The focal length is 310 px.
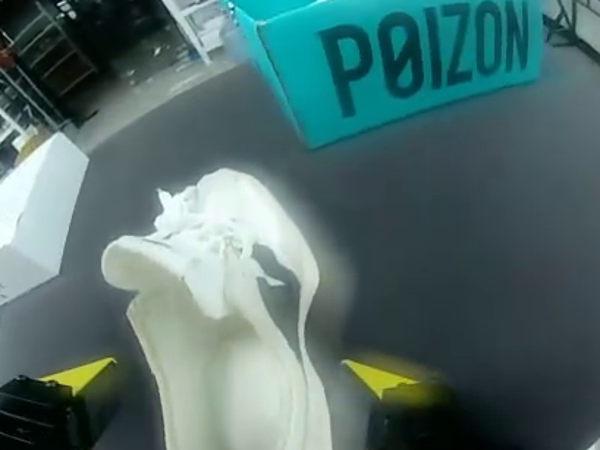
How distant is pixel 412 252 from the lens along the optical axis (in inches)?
9.94

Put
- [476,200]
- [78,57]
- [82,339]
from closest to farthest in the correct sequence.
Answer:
1. [476,200]
2. [82,339]
3. [78,57]

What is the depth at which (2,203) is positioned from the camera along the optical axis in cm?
38.8

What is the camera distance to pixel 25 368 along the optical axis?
28.0 centimetres

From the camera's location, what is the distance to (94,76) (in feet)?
12.77

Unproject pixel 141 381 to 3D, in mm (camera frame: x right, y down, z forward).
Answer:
(-147, 152, 241)

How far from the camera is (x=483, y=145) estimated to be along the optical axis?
29.2 centimetres

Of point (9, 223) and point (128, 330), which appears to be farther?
point (9, 223)

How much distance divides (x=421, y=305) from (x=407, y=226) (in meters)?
0.07

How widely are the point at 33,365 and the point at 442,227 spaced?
0.53 meters

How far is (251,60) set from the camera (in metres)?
0.54

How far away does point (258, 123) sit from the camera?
0.41 meters

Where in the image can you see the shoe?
(226, 337)

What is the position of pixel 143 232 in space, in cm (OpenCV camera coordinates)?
(-19.6, 0.7, 35.3)

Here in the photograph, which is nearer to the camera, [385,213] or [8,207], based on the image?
[385,213]

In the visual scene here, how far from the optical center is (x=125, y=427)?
216 millimetres

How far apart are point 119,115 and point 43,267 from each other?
2862 millimetres

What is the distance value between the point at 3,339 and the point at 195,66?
2852mm
